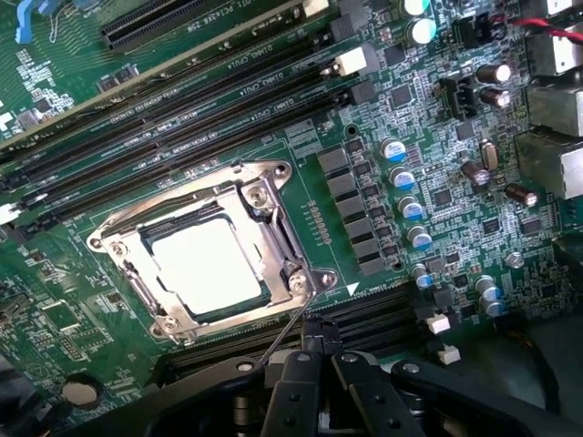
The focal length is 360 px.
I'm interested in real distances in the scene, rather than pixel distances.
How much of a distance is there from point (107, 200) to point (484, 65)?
0.159m

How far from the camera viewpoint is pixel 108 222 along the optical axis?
0.530 feet

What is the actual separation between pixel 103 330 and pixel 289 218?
120 mm

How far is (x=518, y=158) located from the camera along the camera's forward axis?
0.463 feet

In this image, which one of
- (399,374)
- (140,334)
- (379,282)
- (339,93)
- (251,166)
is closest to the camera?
(399,374)

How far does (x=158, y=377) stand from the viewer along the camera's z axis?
183mm

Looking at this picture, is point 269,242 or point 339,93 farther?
point 269,242

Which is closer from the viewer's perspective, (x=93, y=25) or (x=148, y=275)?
(x=93, y=25)

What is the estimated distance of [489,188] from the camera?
147mm

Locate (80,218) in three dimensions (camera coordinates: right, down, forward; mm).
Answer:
(-96, -2, 161)

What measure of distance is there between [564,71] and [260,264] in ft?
0.426

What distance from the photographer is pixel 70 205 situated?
0.510 ft

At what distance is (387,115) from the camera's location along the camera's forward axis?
0.449 ft

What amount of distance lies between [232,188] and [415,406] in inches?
3.94

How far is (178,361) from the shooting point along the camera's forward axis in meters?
0.191

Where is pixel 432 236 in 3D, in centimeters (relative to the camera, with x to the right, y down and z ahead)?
(6.2, 0.6, 15.8)

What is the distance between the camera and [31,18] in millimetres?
117

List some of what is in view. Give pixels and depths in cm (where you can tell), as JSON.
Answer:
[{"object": "thin wire lever", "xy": [281, 337]}, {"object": "cpu", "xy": [209, 265], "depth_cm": 15.9}, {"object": "motherboard", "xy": [383, 117], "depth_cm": 13.7}, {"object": "small capacitors", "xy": [402, 177], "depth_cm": 13.8}]
